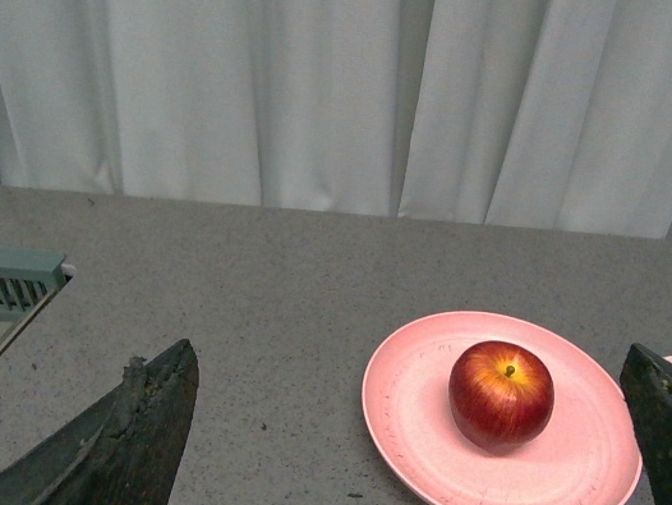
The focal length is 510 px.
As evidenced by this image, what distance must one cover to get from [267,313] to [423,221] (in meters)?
0.29

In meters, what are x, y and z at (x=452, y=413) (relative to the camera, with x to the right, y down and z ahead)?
(0.093, 0.128, 0.397)

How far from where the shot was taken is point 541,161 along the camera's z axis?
2.169 ft

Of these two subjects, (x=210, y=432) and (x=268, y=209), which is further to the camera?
(x=268, y=209)

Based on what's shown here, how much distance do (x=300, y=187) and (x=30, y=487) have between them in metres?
0.68

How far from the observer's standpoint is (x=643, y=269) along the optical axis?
65.0 centimetres

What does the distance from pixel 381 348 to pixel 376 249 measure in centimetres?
21.9

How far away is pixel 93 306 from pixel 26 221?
0.23 meters

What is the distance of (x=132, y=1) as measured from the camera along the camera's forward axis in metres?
0.61

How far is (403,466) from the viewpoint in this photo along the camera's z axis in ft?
1.24

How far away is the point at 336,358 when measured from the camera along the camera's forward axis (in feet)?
1.60

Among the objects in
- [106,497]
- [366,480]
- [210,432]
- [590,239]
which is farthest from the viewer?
[590,239]

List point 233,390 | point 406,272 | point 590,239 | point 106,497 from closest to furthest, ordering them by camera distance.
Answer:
point 106,497, point 233,390, point 406,272, point 590,239

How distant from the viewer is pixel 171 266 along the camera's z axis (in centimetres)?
61.0

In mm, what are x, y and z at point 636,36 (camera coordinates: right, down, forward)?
(353, -253, 585)

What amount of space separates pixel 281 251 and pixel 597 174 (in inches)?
17.19

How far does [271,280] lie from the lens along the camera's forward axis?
0.59 metres

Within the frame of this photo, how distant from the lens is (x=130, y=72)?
0.66 metres

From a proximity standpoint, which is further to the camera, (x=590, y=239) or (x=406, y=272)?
(x=590, y=239)

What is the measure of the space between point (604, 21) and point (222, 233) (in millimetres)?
524

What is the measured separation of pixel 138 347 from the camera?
496 mm

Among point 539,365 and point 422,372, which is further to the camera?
point 422,372

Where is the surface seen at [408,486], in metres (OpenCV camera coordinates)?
(0.050, 0.161, 0.344)
